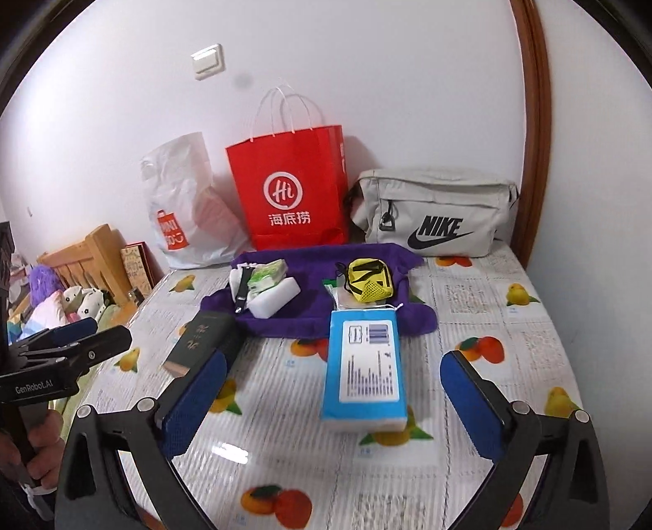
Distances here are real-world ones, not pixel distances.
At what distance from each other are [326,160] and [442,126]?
0.297m

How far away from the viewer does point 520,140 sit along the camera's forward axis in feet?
1.482

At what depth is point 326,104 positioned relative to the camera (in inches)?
19.89

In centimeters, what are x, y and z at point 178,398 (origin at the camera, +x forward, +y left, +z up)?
(6.9, 5.2, -4.5)

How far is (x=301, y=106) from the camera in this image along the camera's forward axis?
0.513m

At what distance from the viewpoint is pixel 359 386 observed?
250 mm

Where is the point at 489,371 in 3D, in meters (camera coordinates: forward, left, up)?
(0.280, -0.228, -0.147)

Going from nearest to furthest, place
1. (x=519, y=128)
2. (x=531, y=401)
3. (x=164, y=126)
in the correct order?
1. (x=531, y=401)
2. (x=519, y=128)
3. (x=164, y=126)

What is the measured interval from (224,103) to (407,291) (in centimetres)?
61.3

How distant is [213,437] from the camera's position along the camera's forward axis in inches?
10.11

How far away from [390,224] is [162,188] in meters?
0.501

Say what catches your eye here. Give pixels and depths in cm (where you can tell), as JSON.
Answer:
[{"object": "blue tissue pack", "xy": [362, 369], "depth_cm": 26.7}, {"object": "purple towel", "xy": [295, 324], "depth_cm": 37.2}, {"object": "grey Nike pouch", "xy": [436, 212], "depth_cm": 46.3}, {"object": "yellow mesh pouch", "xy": [370, 282]}]

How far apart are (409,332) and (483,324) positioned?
0.432 ft

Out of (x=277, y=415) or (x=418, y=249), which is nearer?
(x=277, y=415)

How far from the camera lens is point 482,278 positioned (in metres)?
0.440

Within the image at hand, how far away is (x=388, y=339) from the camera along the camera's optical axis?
0.296m

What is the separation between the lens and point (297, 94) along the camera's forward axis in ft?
1.629

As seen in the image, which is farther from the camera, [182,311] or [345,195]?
[345,195]
